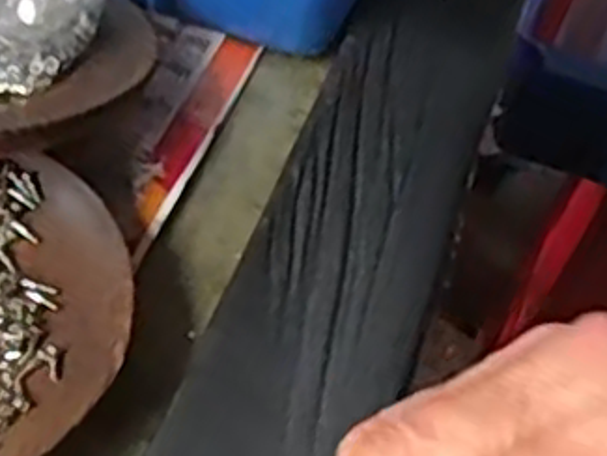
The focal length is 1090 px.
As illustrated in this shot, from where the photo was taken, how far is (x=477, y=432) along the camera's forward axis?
0.620 feet

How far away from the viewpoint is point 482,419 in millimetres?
190

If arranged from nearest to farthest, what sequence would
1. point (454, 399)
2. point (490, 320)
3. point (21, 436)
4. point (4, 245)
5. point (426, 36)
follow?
point (454, 399)
point (21, 436)
point (4, 245)
point (426, 36)
point (490, 320)

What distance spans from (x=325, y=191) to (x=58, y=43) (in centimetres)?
9.1

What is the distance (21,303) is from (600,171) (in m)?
0.322

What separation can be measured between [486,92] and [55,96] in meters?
0.130

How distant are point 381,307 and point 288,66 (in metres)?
0.096

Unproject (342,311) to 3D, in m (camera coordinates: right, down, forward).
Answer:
(0.010, 0.022, 0.285)

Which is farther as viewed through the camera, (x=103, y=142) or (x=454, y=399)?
(x=103, y=142)

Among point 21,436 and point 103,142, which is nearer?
point 21,436

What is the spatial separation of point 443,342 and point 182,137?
788 mm

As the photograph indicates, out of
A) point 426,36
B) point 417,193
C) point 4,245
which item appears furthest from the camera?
point 426,36

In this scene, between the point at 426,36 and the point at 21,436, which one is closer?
the point at 21,436

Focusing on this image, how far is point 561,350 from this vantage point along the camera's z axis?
0.199 meters

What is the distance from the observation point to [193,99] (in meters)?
0.334

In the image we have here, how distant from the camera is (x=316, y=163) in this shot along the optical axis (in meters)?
0.312

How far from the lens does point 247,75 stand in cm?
34.5

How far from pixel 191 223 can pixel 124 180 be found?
23mm

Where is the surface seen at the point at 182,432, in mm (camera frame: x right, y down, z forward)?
(-29, 48, 254)

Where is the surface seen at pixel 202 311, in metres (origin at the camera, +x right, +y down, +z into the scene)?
(-0.027, 0.022, 0.286)

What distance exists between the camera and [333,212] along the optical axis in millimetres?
304

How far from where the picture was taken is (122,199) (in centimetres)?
30.4

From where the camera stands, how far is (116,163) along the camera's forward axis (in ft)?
1.026
